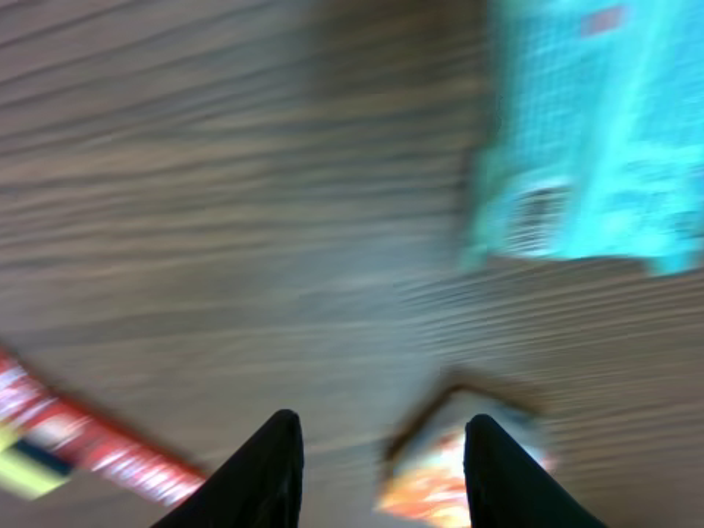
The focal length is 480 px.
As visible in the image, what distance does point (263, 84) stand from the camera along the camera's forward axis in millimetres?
146

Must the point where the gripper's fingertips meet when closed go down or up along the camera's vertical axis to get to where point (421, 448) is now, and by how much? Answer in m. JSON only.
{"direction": "down", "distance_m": 0.052}

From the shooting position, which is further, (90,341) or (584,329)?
(90,341)

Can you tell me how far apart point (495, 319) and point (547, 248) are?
0.050 m

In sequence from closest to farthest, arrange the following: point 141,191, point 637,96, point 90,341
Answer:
point 637,96 → point 141,191 → point 90,341

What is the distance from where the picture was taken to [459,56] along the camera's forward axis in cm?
13.6

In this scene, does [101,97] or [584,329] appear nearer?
[101,97]

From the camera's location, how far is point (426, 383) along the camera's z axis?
21.7 centimetres

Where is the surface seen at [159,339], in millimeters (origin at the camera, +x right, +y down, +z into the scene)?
(-83, 33, 212)

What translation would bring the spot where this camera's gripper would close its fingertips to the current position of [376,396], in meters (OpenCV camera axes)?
(0.005, 0.028, 0.130)

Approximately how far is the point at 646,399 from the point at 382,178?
0.553 feet

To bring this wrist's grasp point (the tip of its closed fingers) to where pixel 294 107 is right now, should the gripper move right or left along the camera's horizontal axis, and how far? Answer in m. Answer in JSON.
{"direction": "left", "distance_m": 0.025}

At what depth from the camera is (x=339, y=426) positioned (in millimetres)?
239

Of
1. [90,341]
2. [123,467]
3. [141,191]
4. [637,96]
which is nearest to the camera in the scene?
[637,96]

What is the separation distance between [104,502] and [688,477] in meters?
0.338

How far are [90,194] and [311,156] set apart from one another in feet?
0.263

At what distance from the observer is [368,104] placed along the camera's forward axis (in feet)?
0.481

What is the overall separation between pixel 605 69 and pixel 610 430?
0.189 m

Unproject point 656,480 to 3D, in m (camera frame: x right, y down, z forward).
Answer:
(0.170, 0.121, 0.251)

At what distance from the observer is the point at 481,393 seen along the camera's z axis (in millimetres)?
219

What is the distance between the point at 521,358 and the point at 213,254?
0.447 feet

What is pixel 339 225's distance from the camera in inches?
6.78

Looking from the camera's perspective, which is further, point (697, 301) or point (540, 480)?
point (697, 301)

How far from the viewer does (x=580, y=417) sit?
0.736ft

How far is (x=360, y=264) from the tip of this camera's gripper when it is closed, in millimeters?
93

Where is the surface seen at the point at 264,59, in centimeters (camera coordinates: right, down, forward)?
(-2.5, -6.0, 14.2)

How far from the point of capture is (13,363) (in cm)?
22.6
